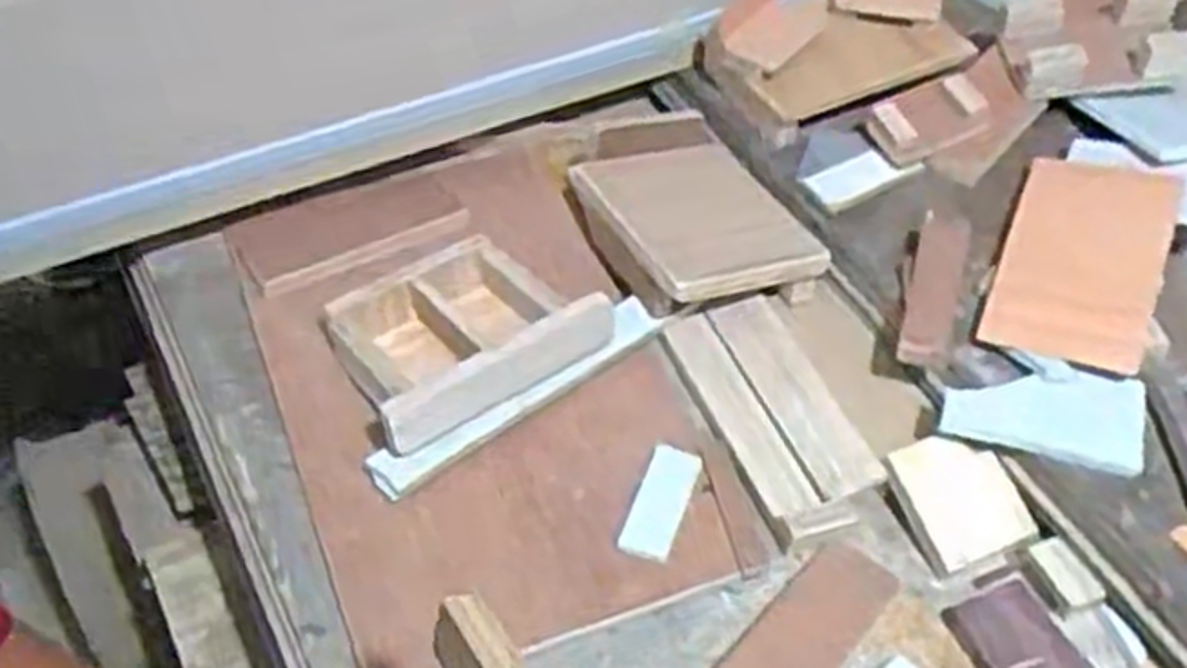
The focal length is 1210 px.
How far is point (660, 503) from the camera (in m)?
0.747
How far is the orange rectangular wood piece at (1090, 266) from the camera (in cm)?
82.4
